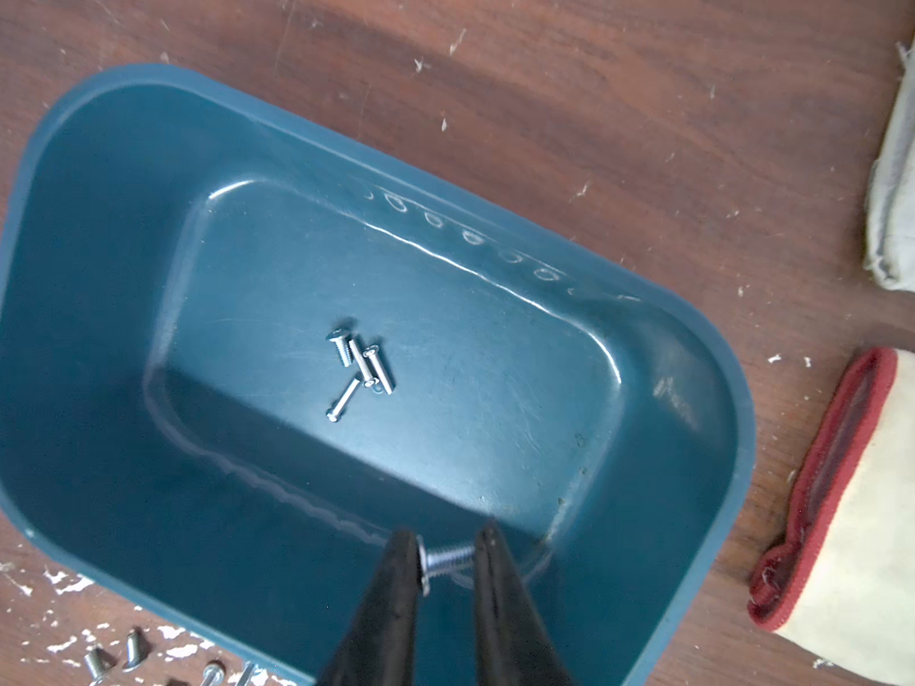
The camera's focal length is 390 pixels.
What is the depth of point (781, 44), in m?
0.159
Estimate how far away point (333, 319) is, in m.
0.185
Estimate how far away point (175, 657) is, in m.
0.221
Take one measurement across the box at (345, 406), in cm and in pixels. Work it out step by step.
Actual span: about 16.7 cm
Edge pixels: (231, 651), (450, 185)
Span in pixels = sqrt((450 - 231)^2 + (651 - 185)^2) = 515 px
